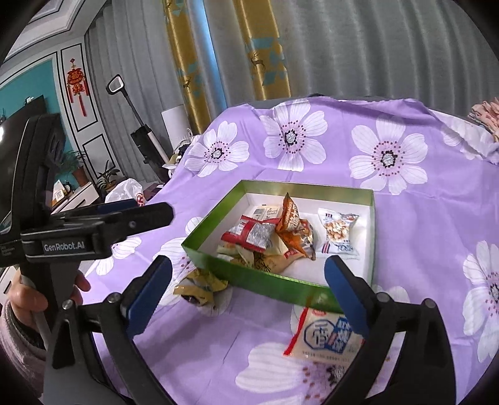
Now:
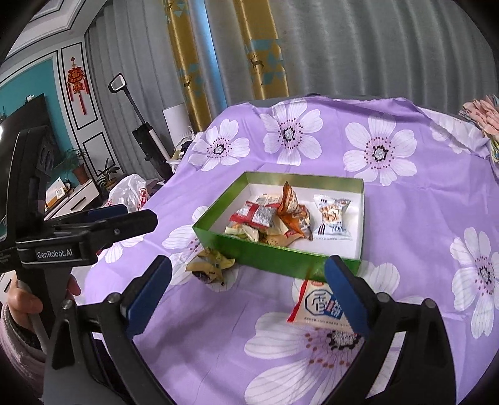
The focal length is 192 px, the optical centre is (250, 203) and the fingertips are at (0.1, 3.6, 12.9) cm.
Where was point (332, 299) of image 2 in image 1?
[335, 331]
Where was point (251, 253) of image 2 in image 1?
[245, 276]
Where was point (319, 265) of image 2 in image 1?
[321, 293]
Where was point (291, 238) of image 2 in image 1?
[291, 258]
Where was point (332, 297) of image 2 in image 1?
[335, 328]
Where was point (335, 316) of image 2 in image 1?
[337, 350]
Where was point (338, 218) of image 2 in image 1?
[345, 236]
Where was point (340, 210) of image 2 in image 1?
[347, 227]
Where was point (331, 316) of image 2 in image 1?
[332, 351]
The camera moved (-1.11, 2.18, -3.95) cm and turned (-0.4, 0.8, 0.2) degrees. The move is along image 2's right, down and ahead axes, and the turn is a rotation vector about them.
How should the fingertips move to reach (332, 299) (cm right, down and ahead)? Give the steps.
Same point in image 1: (335, 331)
Lens distortion: too large to triangulate
Depth: about 21.4 cm
Right of the camera: about 10.9 cm
Down from the camera: about 12.7 cm
From the fingertips = (right, down, depth) - fingertips = (10.9, 12.7, 21.4) - (0.1, 3.6, 12.9) = (10.8, 9.1, 8.5) cm
Would the fingertips close on that exact spot? no
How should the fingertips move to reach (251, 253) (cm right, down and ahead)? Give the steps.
Same point in image 1: (245, 276)
Lens distortion: too large to triangulate
Depth: about 28.3 cm
Right of the camera: about 0.1 cm
Down from the camera: about 7.6 cm
From the fingertips = (right, down, depth) - fingertips = (0.1, 7.6, 28.3) - (0.1, 3.6, 12.9) = (0.0, 4.0, 15.4) cm
Would the fingertips close on that exact spot? no
